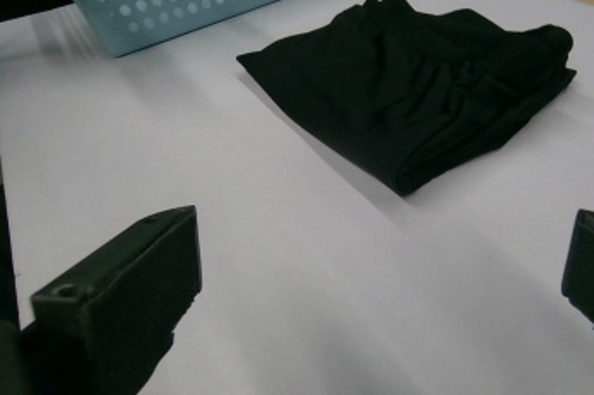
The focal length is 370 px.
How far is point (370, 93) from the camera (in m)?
0.264
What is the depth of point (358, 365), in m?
0.155
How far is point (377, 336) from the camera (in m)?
0.163
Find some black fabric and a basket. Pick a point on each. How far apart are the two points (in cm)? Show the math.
Black fabric: pixel (413, 86), depth ~ 26.0 cm
Basket: pixel (139, 14), depth ~ 34.8 cm
Offset in the image plane ~ 25.8 cm
Depth offset = 34.8 - 26.0 = 8.8 cm
Straight-line distance = sqrt(offset in the image plane**2 + depth offset**2) = sqrt(25.8**2 + 8.8**2) = 27.3 cm
